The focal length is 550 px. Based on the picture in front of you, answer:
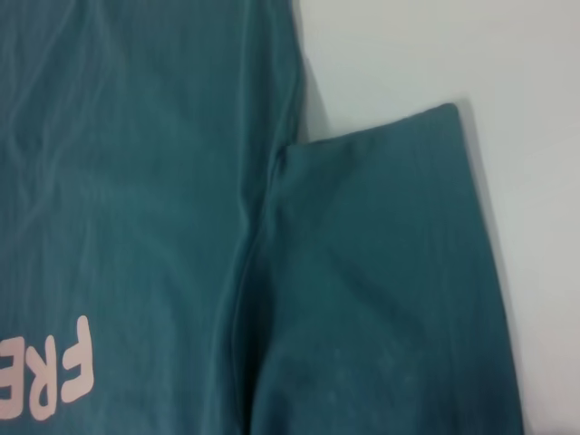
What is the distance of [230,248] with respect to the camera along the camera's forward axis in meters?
0.265

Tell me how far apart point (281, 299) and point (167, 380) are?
0.078 m

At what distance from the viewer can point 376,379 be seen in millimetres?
218

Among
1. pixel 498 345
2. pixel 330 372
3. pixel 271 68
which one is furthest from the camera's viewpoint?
pixel 271 68

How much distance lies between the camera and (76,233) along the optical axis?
35.8 centimetres

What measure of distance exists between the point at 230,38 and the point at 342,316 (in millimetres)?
169

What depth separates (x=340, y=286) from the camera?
0.236 m

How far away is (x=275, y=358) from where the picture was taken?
9.30 inches

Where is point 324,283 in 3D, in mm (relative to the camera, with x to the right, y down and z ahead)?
(13, 28, 241)

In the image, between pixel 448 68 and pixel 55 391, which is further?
pixel 55 391

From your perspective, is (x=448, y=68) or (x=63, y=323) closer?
(x=448, y=68)

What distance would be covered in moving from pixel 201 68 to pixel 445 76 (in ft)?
0.484

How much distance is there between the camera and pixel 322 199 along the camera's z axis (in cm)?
25.0

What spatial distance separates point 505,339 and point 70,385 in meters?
0.253

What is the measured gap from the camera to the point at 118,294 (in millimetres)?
319

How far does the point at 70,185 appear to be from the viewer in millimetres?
374

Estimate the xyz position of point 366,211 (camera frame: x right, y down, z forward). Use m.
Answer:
(0.031, -0.004, 0.238)

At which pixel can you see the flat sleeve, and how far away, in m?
(381, 273), 0.227 m
